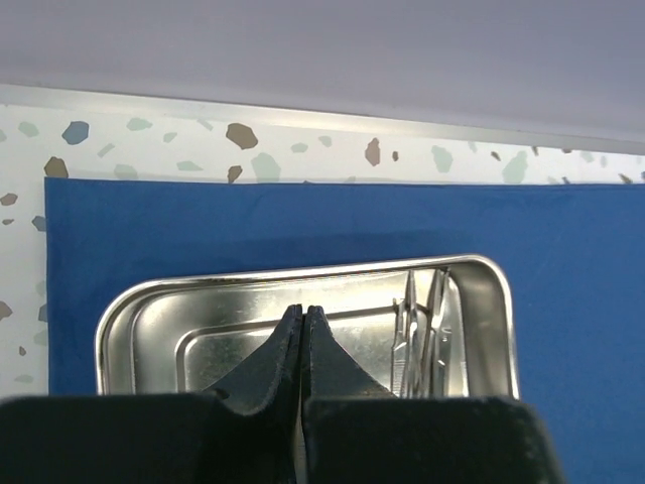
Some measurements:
Query: The spot at (521,379) is further than the spot at (31,130) by how much (centimeters)?
Result: 8.1 centimeters
Query: The spot at (87,36) is further than the spot at (496,459) by how much (centimeters)?
Result: 20.2 centimeters
Query: The spot at (315,28) is further than the spot at (7,326) by how much (centimeters)?
Result: 6.3 centimeters
Query: Q: distance between the spot at (496,459) and the spot at (7,326) (centimeters)?
Result: 26.2 centimeters
Query: Need depth of the spot at (223,341) from the camera. (in centimeters)
Result: 24.3 centimeters
Query: For the log: distance between the spot at (31,130) and the spot at (223,341) (centimeters)?
Result: 16.5 centimeters
